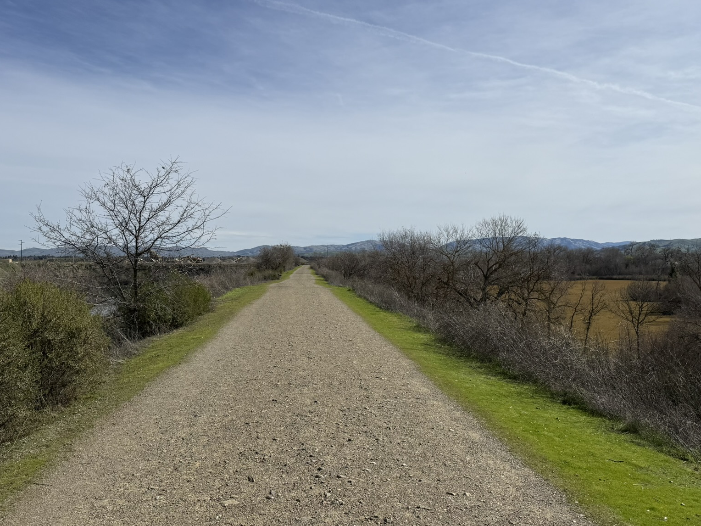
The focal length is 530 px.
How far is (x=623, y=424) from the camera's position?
8624mm

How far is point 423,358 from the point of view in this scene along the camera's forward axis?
13174 millimetres

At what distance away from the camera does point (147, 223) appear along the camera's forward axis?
17.5m

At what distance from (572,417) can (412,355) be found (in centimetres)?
499

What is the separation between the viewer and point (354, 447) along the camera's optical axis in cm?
678

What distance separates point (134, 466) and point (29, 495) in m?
1.10

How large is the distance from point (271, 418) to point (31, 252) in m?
11.5

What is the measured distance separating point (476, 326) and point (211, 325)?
30.9 ft

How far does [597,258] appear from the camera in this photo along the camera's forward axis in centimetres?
7302

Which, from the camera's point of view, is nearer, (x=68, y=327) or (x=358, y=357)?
(x=68, y=327)

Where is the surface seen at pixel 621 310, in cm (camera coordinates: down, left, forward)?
(309, -1746, 3436)

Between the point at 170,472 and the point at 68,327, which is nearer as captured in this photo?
the point at 170,472

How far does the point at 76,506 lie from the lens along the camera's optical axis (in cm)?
507

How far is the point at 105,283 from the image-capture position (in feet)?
57.9

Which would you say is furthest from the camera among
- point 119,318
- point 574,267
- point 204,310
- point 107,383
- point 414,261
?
point 574,267

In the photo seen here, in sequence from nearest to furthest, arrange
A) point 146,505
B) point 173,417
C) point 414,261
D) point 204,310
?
point 146,505 < point 173,417 < point 204,310 < point 414,261

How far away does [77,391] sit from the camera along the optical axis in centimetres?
936

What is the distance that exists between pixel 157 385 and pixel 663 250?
62.0 meters

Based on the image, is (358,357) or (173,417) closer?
(173,417)

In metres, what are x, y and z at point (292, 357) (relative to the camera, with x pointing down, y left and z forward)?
(2.29, 1.39, 12.76)

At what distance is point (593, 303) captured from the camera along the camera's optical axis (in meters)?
31.1

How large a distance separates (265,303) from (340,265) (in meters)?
44.5

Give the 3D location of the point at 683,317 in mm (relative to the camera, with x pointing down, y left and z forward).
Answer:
(2957, -17934, 28770)
